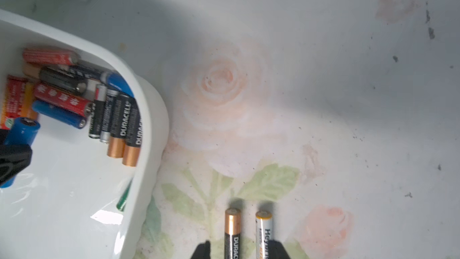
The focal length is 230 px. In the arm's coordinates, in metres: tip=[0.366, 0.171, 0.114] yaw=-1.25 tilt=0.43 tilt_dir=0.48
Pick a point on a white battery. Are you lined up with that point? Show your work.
White battery: at (262, 216)
Where the gripper would land: (241, 178)
Error right in the image ≈ 0.018 m
Error up in the image ≈ -0.027 m
Image right, in the arm's axes = (cos(yaw), sin(yaw)) = (cos(-1.25), sin(-1.25)) = (0.315, -0.949)
Image up, in the arm's axes = (-sin(yaw), cos(yaw)) = (0.949, 0.315)
Move = error right × image right + error up × image up = 0.018 × (0.315, -0.949) + (-0.027) × (0.949, 0.315) = (-0.020, -0.026) m
Goal = tip + move = (0.366, 0.171) + (-0.020, -0.026) = (0.346, 0.145) m
Distance to move = √((-0.020)² + (-0.026)²) = 0.033 m
Lined up (within 0.02 m)? 0.033 ≥ 0.02, so no
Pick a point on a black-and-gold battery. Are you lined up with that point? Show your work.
Black-and-gold battery: at (234, 213)
Where the gripper would land: (241, 178)
Error right in the image ≈ -0.005 m
Error up in the image ≈ -0.026 m
Image right, in the arm's axes = (cos(yaw), sin(yaw)) = (cos(-1.25), sin(-1.25)) = (0.315, -0.949)
Image up, in the arm's axes = (-sin(yaw), cos(yaw)) = (0.949, 0.315)
Move = error right × image right + error up × image up = -0.005 × (0.315, -0.949) + (-0.026) × (0.949, 0.315) = (-0.026, -0.003) m
Goal = tip + move = (0.366, 0.171) + (-0.026, -0.003) = (0.340, 0.168) m
Distance to move = √((-0.026)² + (-0.003)²) = 0.026 m
Lined up (within 0.02 m)? 0.026 ≥ 0.02, so no
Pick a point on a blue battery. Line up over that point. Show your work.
Blue battery: at (63, 116)
Where the gripper would land: (241, 178)
Error right in the image ≈ -0.149 m
Error up in the image ≈ 0.050 m
Image right, in the arm's axes = (cos(yaw), sin(yaw)) = (cos(-1.25), sin(-1.25)) = (0.315, -0.949)
Image up, in the arm's axes = (-sin(yaw), cos(yaw)) = (0.949, 0.315)
Move = error right × image right + error up × image up = -0.149 × (0.315, -0.949) + 0.050 × (0.949, 0.315) = (0.001, 0.157) m
Goal = tip + move = (0.366, 0.171) + (0.001, 0.157) = (0.367, 0.328) m
Distance to move = √(0.001² + 0.157²) = 0.157 m
Lined up before the move (within 0.02 m)? 0.157 ≥ 0.02, so no
